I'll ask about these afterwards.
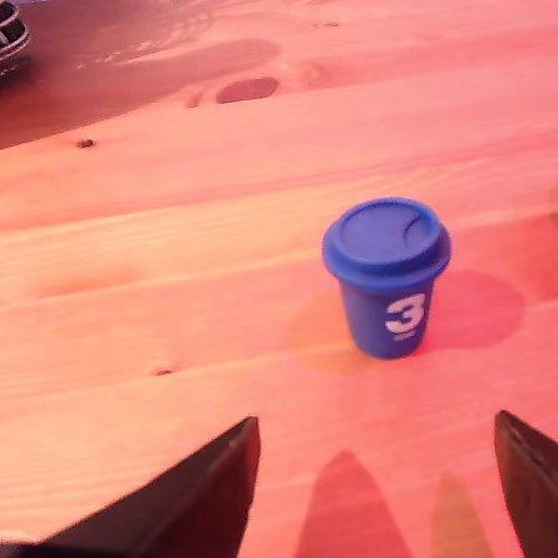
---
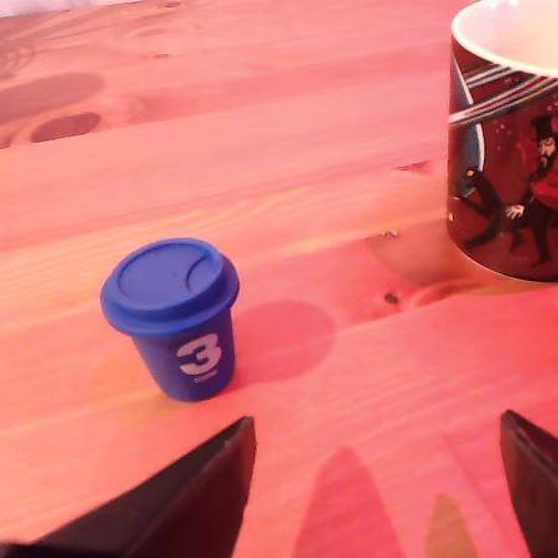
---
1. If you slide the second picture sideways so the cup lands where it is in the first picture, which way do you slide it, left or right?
right
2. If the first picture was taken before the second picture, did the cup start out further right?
yes
